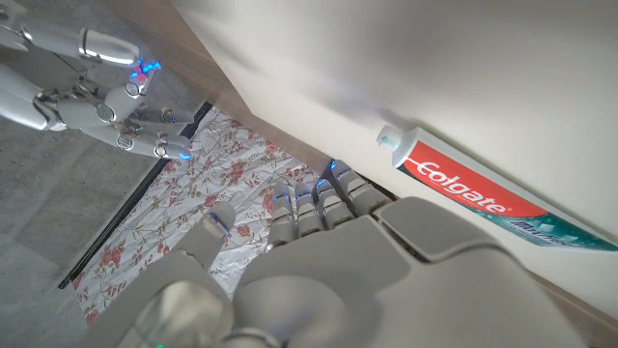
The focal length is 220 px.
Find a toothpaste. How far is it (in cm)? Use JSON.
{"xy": [483, 197], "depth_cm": 17.4}
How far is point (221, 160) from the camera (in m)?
0.825
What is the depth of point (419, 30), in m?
0.126
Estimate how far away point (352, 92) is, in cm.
21.1
